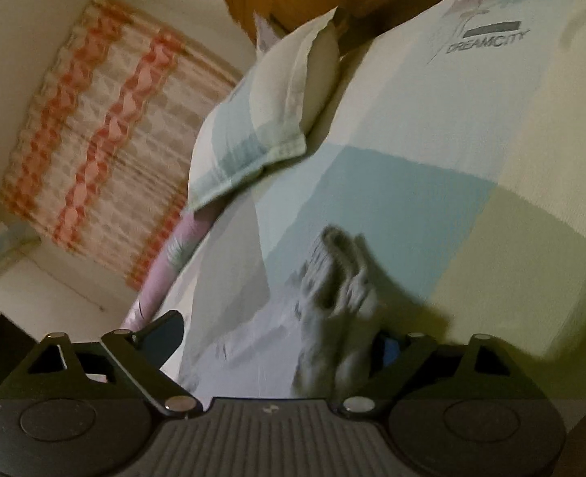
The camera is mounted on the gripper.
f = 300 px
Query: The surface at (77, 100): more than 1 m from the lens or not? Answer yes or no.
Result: Yes
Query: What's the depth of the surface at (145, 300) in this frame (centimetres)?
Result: 113.0 cm
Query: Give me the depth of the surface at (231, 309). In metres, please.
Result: 0.380 m
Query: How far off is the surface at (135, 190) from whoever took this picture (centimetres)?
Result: 245.5 cm
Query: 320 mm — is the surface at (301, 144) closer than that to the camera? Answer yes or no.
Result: No
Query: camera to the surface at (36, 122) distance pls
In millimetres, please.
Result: 1983 mm
